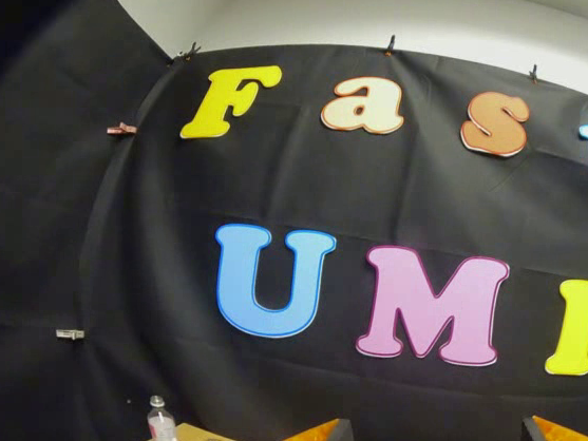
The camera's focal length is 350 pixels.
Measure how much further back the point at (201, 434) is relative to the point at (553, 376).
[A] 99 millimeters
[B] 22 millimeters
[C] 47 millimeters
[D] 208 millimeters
D
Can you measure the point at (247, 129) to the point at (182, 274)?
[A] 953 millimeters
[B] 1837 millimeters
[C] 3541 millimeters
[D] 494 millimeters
D
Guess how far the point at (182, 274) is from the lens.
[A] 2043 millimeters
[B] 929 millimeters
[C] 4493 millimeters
B
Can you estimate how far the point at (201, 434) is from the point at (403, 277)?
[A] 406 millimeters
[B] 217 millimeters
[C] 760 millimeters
C
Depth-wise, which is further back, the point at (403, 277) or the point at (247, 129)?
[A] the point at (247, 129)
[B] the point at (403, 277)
A
